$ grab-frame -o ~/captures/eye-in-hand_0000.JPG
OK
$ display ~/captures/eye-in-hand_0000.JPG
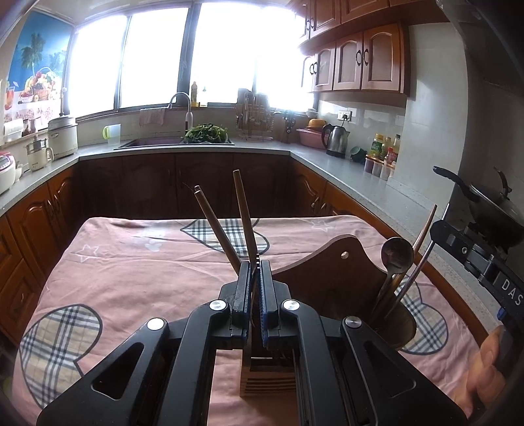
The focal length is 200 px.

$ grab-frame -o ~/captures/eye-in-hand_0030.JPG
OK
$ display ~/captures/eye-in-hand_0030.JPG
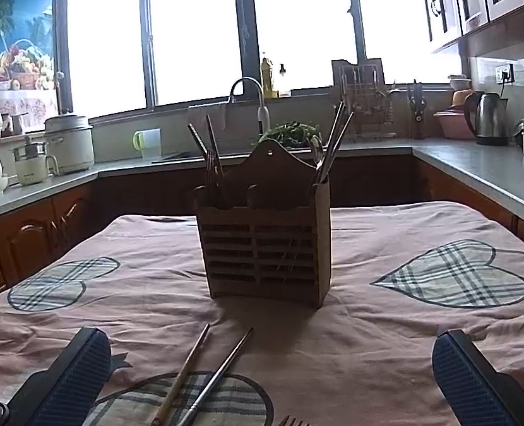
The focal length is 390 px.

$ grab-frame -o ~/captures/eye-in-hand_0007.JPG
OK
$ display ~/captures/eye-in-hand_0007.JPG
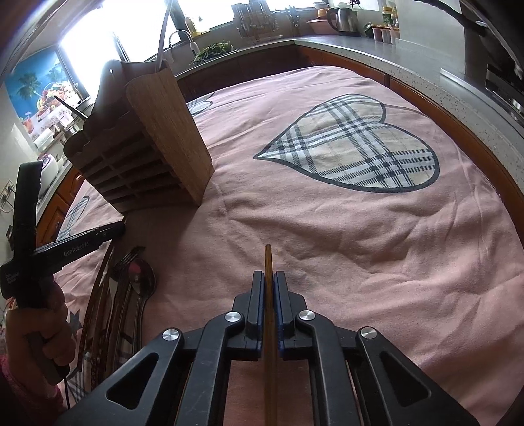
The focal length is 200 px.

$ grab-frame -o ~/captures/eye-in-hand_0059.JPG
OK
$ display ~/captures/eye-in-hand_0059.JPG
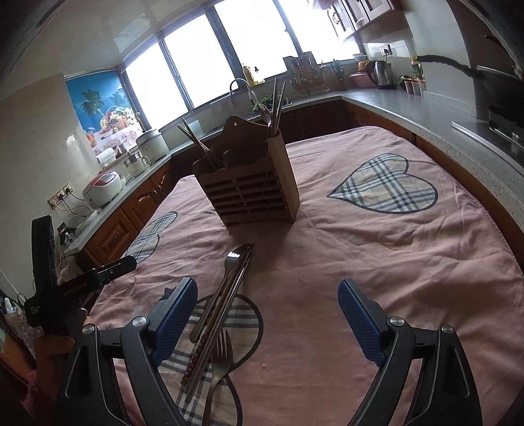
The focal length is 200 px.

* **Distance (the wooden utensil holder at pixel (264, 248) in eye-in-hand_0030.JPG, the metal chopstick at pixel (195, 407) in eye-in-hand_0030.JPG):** 20.3 centimetres.
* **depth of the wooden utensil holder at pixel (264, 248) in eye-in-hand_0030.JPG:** 43.6 centimetres.
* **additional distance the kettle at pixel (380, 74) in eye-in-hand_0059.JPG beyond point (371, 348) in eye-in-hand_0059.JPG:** 86.1 centimetres.
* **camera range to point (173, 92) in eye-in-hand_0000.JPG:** 151.1 centimetres.
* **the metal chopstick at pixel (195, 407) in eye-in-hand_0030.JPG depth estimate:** 27.7 centimetres.
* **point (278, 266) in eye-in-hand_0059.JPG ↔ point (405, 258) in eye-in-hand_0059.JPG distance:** 16.3 centimetres.
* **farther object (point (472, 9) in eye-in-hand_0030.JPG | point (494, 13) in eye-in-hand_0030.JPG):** Point (472, 9) in eye-in-hand_0030.JPG.
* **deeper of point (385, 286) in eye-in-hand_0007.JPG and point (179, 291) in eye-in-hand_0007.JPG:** Point (179, 291) in eye-in-hand_0007.JPG.
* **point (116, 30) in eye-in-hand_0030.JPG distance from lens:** 232.1 centimetres.
